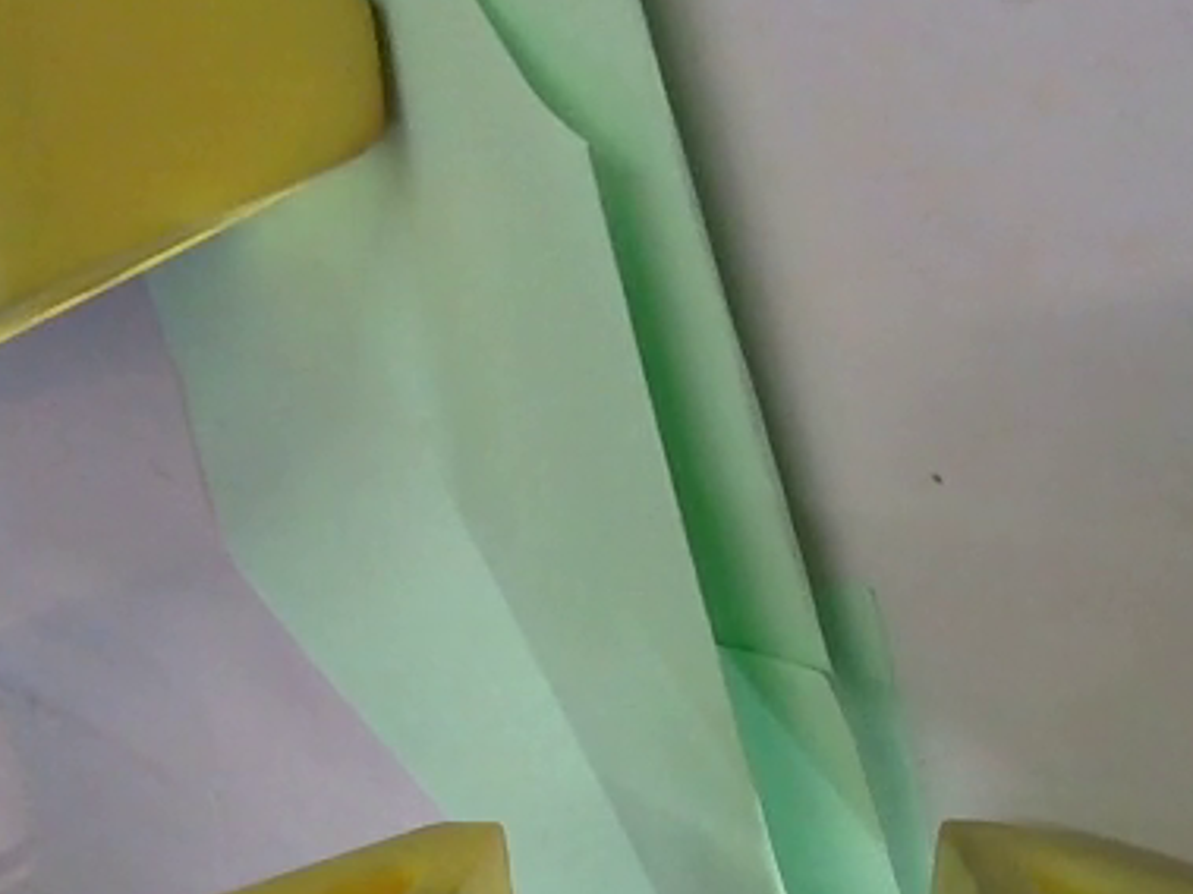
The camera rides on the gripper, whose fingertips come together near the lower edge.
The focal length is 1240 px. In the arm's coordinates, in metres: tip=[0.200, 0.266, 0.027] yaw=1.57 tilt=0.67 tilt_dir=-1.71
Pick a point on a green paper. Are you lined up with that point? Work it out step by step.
Green paper: at (826, 835)
Going straight down, the gripper lands at: (836, 784)
Gap right in the image ≈ -0.001 m
Gap up in the image ≈ -0.006 m
Image right, in the arm's axes = (cos(yaw), sin(yaw)) = (cos(1.57), sin(1.57)) = (0.001, 1.000)
Image up, in the arm's axes = (-sin(yaw), cos(yaw)) = (-1.000, 0.001)
Move = gap right × image right + gap up × image up = -0.001 × (0.001, 1.000) + (-0.006) × (-1.000, 0.001) = (0.006, -0.001) m
Target = tip + move = (0.200, 0.266) + (0.006, -0.001) = (0.206, 0.265) m
Distance to move = √(0.006² + (-0.001)²) = 0.006 m
Lined up (within 0.02 m)? 0.006 < 0.02, so yes
